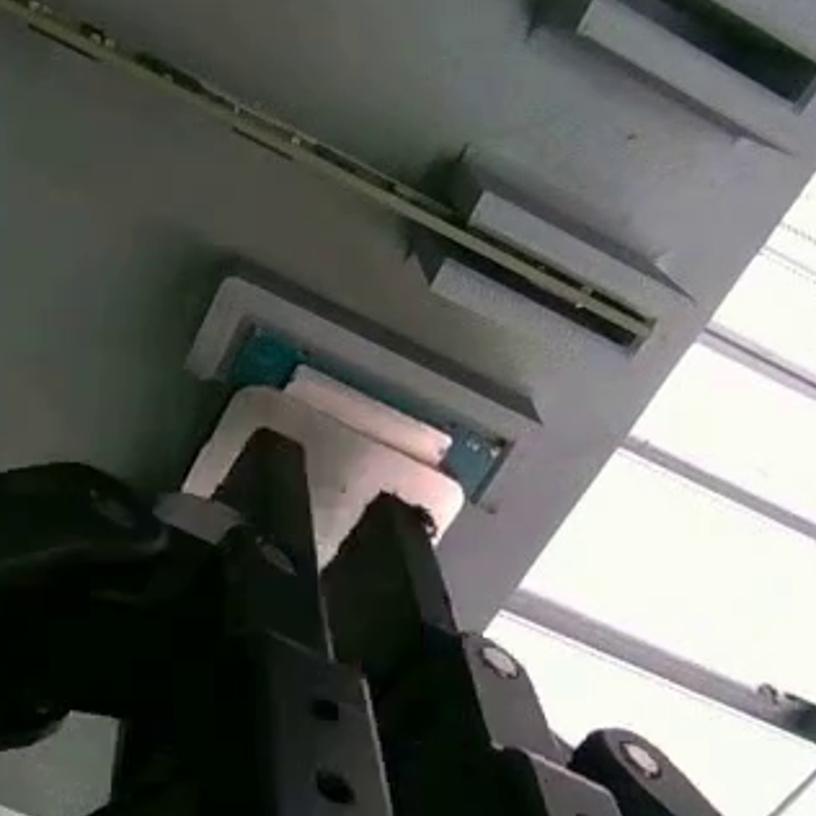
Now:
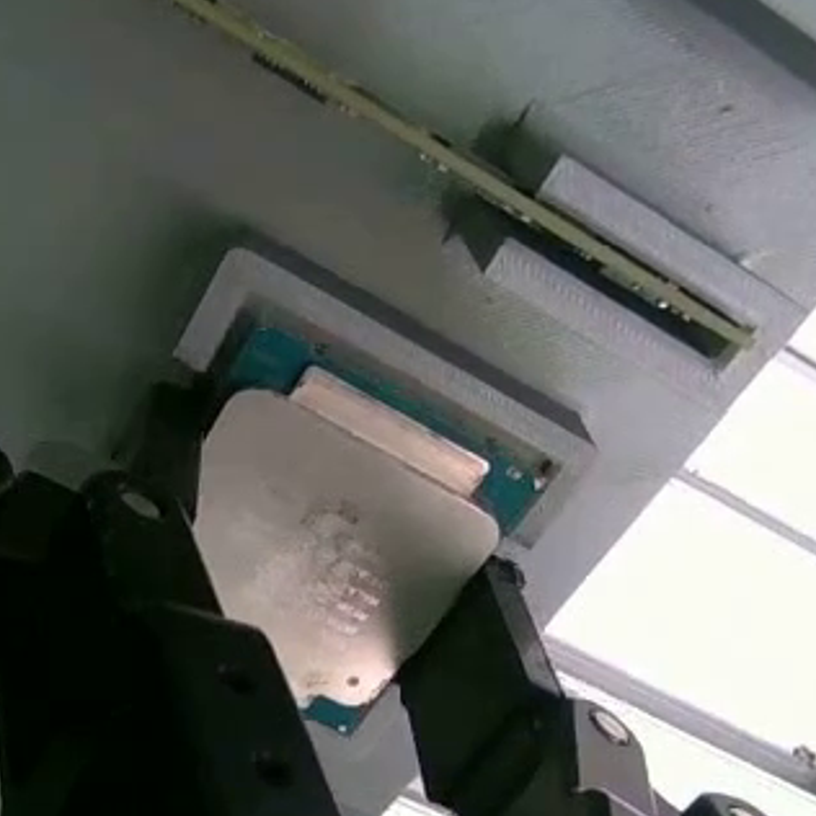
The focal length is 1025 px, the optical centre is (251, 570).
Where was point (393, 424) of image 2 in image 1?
[368, 416]
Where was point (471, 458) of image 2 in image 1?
[435, 434]
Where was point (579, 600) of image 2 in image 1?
[550, 558]
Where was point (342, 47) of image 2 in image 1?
[307, 107]
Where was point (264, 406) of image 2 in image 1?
[263, 400]
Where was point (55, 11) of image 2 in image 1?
[71, 93]
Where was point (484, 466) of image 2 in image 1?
[447, 440]
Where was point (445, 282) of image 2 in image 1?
[406, 295]
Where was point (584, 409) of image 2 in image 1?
[532, 392]
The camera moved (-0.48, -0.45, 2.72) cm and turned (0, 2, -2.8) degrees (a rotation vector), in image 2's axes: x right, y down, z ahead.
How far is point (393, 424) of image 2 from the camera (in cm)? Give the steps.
Same point in image 1: (368, 416)
Lens distortion: small
Corrected for the turn = (368, 416) rotated by (0, -2, 2.8) degrees = (339, 422)
Disparity in x = 339 - 393 = -54 px
Pixels from centre = 339 - 251 = 88 px
Depth = (focal length * move right - pixels from centre * move ahead) / disparity = (1025 * (-0.48) - 88 * 2.72) / (-54) = (-492 - 239.36) / (-54) = -731.36 / (-54) = 13.5 cm
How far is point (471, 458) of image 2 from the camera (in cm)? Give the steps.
Same point in image 1: (435, 434)
Lens distortion: small
Corrected for the turn = (435, 434) rotated by (0, -2, 2.8) degrees = (405, 443)
Disparity in x = 405 - 471 = -66 px
Pixels from centre = 405 - 251 = 154 px
Depth = (focal length * move right - pixels from centre * move ahead) / disparity = (1025 * (-0.48) - 154 * 2.72) / (-66) = (-492 - 418.88) / (-66) = -910.88 / (-66) = 13.8 cm
